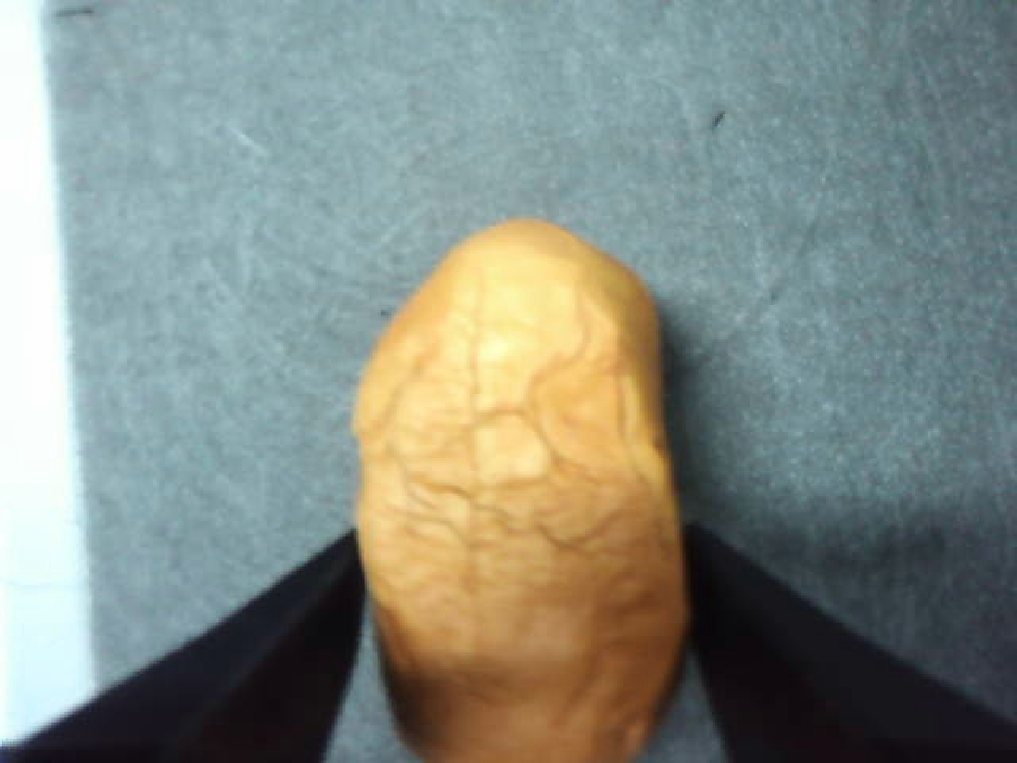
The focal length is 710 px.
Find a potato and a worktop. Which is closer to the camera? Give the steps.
Potato: at (517, 507), depth ≈ 9.3 cm
Worktop: at (828, 239), depth ≈ 14.8 cm
Depths: 9.3 < 14.8
Closer: potato
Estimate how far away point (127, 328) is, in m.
0.152
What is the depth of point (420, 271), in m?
0.151
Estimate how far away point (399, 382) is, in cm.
9.9
